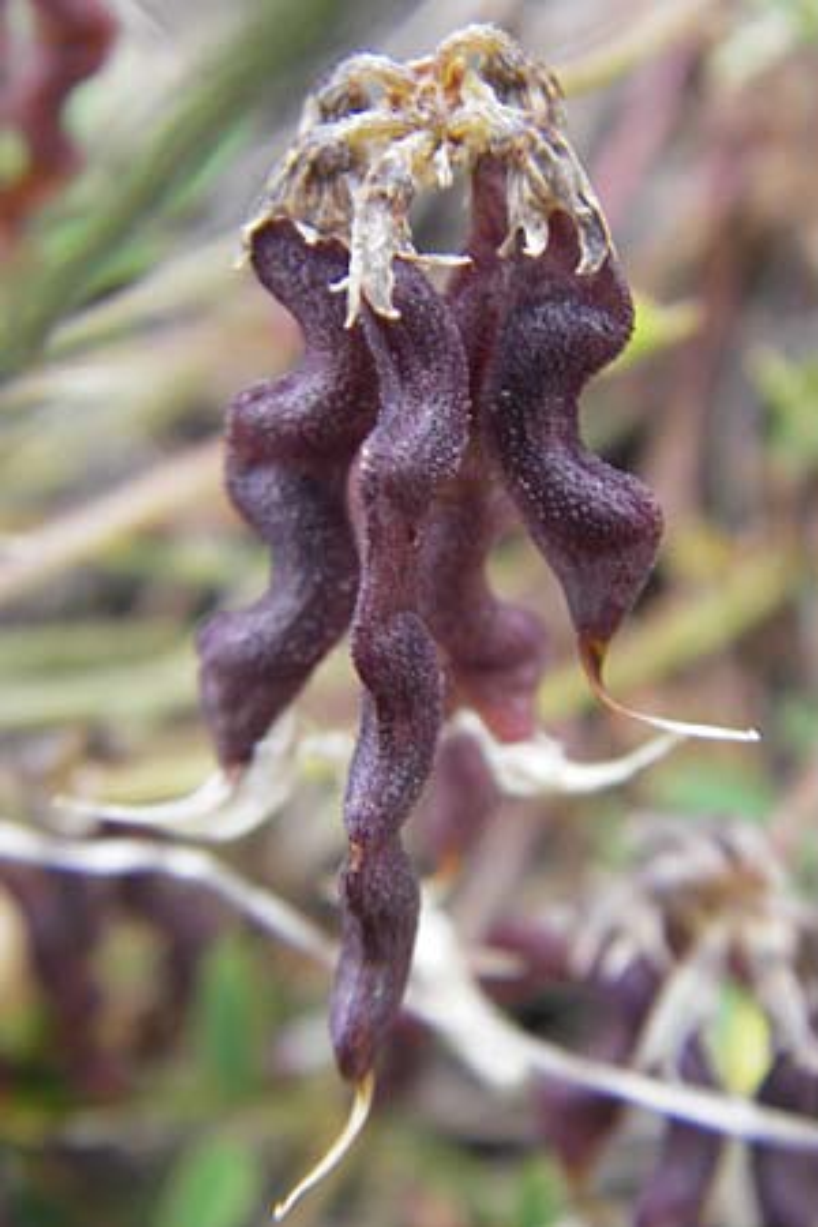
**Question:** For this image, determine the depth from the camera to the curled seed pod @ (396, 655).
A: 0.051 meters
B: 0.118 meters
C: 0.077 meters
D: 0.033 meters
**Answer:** C: 0.077 meters

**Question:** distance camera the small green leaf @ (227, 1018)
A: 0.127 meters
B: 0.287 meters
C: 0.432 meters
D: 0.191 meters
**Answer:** A: 0.127 meters

